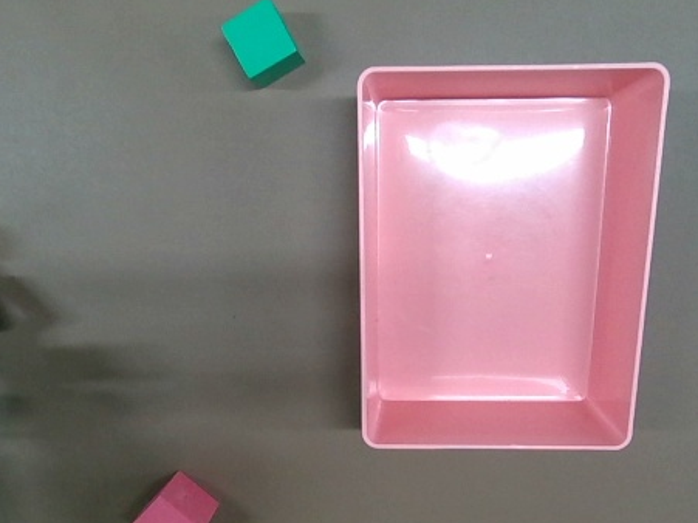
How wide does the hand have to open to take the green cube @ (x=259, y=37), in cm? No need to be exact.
5 centimetres
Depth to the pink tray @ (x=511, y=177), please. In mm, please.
573 millimetres
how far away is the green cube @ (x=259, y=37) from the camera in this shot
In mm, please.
507 millimetres
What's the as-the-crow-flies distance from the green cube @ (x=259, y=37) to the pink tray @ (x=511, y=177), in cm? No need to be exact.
26 centimetres
